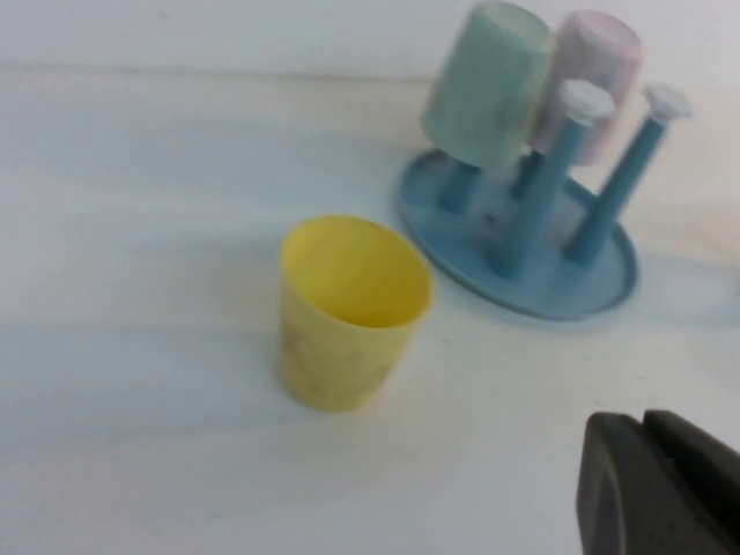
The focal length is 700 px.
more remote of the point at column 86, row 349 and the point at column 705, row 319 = the point at column 705, row 319
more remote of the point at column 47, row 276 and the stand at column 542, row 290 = the stand at column 542, row 290
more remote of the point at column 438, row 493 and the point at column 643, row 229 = the point at column 643, row 229
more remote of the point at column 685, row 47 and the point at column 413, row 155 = the point at column 685, row 47
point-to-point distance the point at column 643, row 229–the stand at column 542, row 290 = 15 cm
